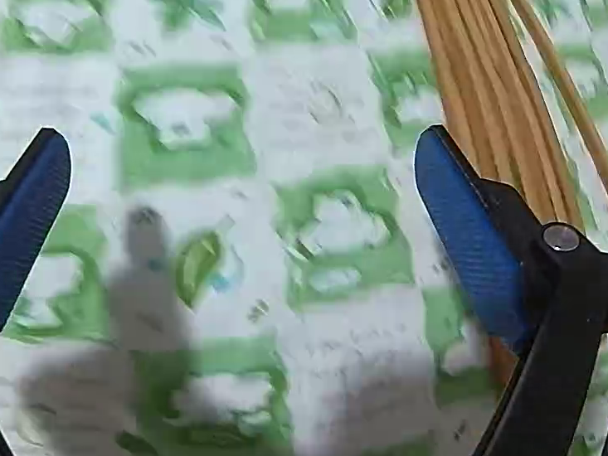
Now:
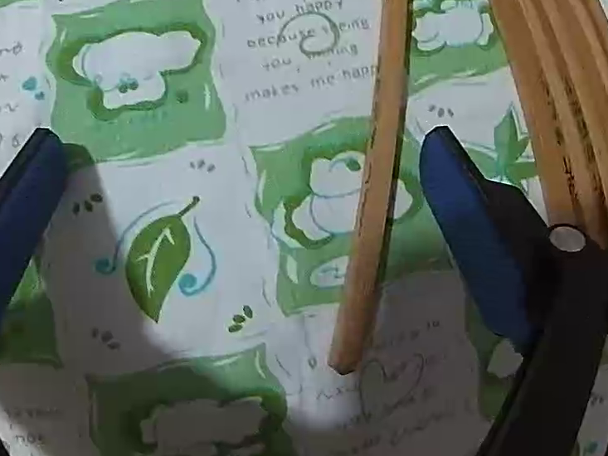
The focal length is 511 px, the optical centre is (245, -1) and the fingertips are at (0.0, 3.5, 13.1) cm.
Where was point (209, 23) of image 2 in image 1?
[244, 88]
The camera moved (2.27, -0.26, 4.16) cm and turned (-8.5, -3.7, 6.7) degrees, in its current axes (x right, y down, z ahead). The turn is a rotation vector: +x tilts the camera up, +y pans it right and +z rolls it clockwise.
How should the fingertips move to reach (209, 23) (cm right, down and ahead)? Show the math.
Same point in image 1: (244, 88)
Lens distortion: small
Without the rotation = (244, 88) rotated by (8.5, 3.7, -6.7) degrees = (283, 9)
Disparity in x = 283 - 209 = 74 px
Pixels from centre = 283 - 245 = 38 px
Depth = (focal length * move right - pixels from centre * move ahead) / disparity = (511 * 2.27 - 38 * 4.16) / 74 = (1159.97 - 158.08) / 74 = 1001.89 / 74 = 13.5 cm
Right of the camera = (x - centre x) * depth / focal length = (209 - 245) * 13.5 / 511 = -1.0 cm
Down from the camera = (y - centre y) * depth / focal length = (23 - (-1)) * 13.5 / 511 = 0.6 cm
Offset = (right, down, depth) - fingertips = (-1.0, 0.6, 13.5) - (0.0, 3.5, 13.1) = (-1.0, -2.9, 0.4) cm
Between the fingers? no
